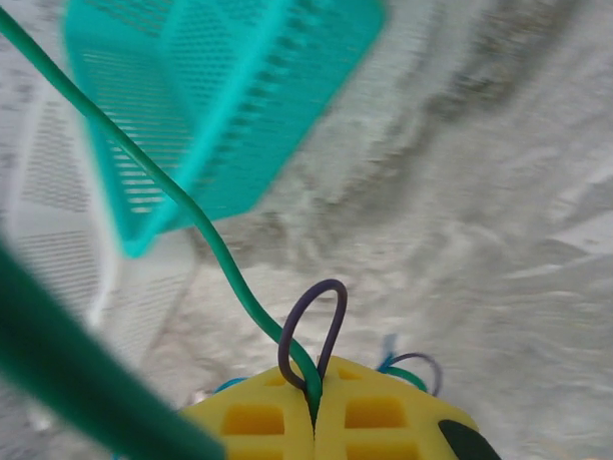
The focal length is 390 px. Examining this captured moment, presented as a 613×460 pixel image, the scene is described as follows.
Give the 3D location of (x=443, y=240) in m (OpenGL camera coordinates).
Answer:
(0.079, -0.006, -0.227)

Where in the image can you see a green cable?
(201, 224)

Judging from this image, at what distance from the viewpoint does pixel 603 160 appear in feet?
0.579

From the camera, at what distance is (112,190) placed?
0.303 meters

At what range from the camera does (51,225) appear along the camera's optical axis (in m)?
0.578

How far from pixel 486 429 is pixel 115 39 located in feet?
1.681

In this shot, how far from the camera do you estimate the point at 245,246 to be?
0.351 metres

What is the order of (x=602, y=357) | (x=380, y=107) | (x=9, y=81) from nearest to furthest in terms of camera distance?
(x=602, y=357), (x=380, y=107), (x=9, y=81)

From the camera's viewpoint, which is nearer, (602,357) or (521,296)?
(602,357)

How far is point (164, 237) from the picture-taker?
368 mm

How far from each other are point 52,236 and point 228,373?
385mm

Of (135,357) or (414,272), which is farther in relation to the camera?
(135,357)

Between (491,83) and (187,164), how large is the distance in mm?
175

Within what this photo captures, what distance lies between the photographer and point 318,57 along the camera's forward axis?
230mm

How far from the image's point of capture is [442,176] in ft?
0.752

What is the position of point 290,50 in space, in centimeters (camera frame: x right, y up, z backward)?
(-0.8, 9.4, -20.5)

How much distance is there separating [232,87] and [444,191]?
0.132 m

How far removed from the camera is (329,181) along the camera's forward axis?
28.8 cm
